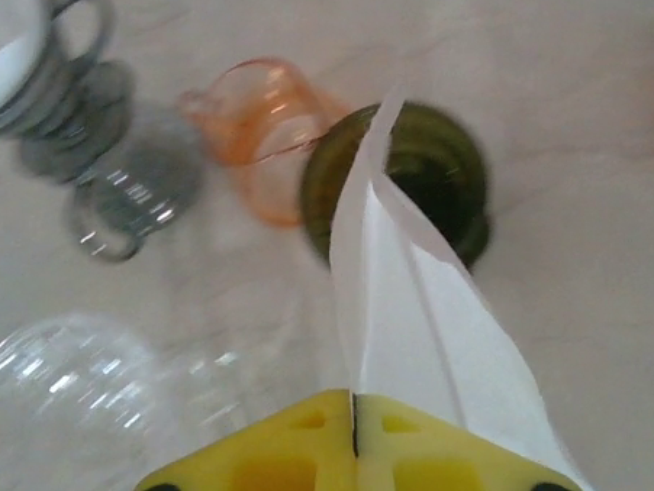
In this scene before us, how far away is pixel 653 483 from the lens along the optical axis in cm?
29.5

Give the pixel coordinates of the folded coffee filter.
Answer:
(418, 294)

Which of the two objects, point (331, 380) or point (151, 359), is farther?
point (151, 359)

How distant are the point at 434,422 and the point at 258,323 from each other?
328 mm

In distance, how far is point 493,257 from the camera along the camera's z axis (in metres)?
0.357

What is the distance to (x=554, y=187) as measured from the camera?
0.355 meters

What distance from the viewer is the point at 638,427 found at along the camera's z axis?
0.304m

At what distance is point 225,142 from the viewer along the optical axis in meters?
0.429

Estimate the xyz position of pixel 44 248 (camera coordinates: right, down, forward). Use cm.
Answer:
(-24.0, 0.2, 49.0)

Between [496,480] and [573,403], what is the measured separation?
286 millimetres

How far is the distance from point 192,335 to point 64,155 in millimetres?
150

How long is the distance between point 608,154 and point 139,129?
309 mm

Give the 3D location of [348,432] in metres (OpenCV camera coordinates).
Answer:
(0.003, 0.025, 0.077)

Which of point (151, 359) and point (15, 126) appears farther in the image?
point (151, 359)

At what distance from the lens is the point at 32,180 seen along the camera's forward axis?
0.520m

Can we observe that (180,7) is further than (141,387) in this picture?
Yes

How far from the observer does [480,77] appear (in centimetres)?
39.5

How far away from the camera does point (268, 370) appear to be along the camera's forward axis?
388 mm
